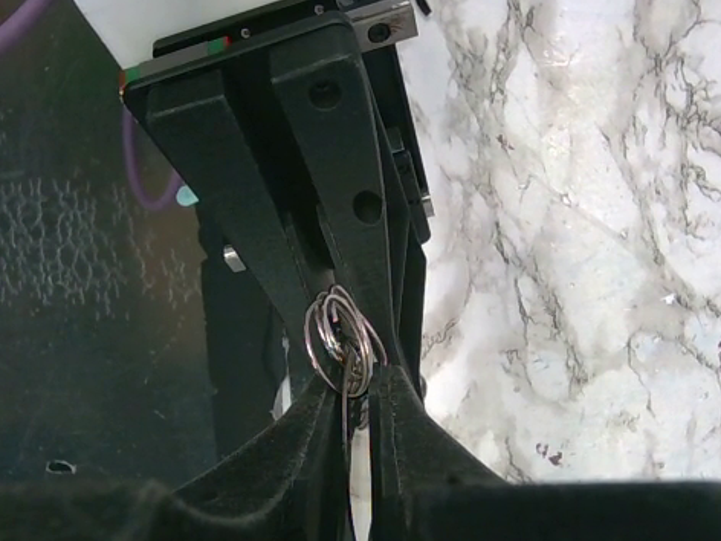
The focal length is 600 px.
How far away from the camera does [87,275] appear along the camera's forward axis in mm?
483

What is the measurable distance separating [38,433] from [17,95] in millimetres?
275

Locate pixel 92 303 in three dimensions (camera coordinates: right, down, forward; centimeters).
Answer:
(-21.2, 2.6, 48.1)

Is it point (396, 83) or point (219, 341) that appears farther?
point (219, 341)

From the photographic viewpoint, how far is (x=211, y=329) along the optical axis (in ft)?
1.504

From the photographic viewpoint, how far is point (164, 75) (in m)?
0.151

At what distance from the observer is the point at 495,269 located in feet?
1.363

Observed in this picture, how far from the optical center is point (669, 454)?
385 millimetres

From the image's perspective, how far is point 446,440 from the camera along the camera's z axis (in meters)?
0.090

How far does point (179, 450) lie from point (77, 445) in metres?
0.089

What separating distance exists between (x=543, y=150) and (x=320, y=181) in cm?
29.4

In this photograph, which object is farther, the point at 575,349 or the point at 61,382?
the point at 61,382

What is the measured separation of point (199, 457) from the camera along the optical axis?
1.496ft

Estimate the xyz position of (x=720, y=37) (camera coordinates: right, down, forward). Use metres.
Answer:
(0.239, -0.155, 0.390)

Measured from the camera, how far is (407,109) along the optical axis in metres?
0.194

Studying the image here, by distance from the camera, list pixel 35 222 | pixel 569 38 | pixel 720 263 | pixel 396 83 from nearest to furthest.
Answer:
pixel 396 83, pixel 720 263, pixel 569 38, pixel 35 222

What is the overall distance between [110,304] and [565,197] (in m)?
0.353

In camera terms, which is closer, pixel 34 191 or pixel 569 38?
pixel 569 38

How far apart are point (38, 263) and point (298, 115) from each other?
0.424 metres

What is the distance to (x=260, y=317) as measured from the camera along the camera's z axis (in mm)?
450

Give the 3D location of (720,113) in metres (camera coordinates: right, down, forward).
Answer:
(0.239, -0.104, 0.388)

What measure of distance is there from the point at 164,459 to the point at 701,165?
0.442 m

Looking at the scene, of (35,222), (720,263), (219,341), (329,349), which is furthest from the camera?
(35,222)
